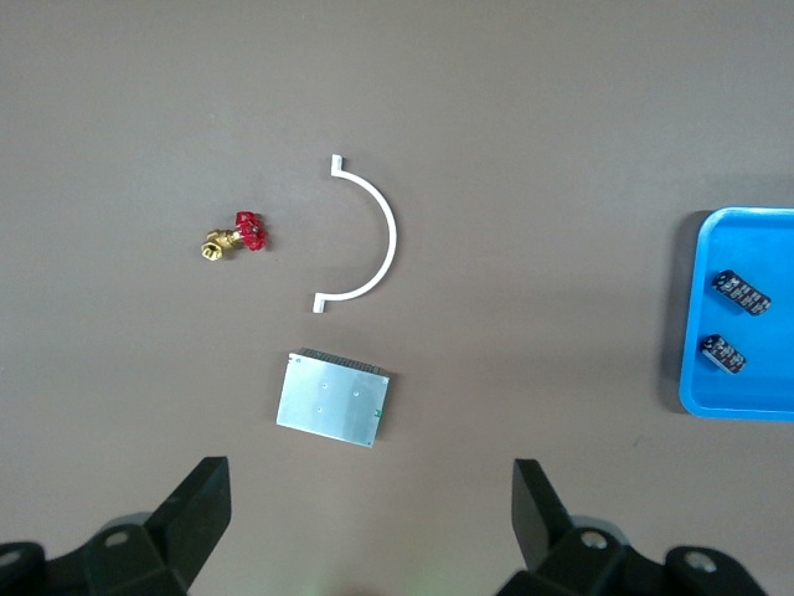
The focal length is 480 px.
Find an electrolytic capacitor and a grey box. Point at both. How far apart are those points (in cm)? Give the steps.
Electrolytic capacitor: pixel (728, 284), depth ≈ 58.5 cm
Grey box: pixel (331, 394), depth ≈ 61.5 cm
Gap across the image ≈ 51.0 cm
Depth gap = 61.5 − 58.5 = 3.0 cm
Straight-line distance = √(gap across the image² + depth gap²) = √(51.0² + 3.0²) = 51.1 cm
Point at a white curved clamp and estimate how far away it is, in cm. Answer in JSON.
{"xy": [338, 173], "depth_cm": 58.9}
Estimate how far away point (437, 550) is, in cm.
67.9
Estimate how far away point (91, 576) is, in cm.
9.5
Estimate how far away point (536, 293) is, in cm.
61.9
